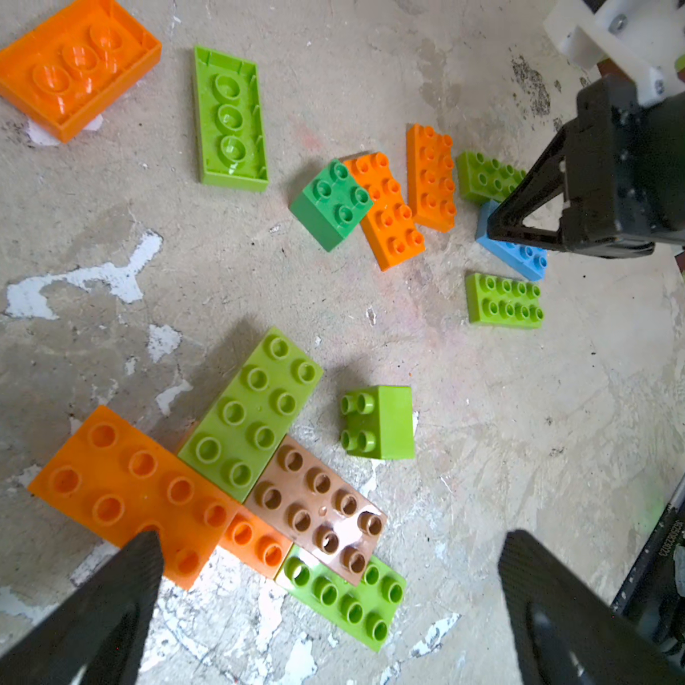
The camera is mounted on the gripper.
From what you can see on screen, is the lime brick at <362, 607> up or down from the orange brick at <115, 481>?
down

left or right: which way does the orange brick at <115, 481> go to reach the lime brick at <362, 607>?
right

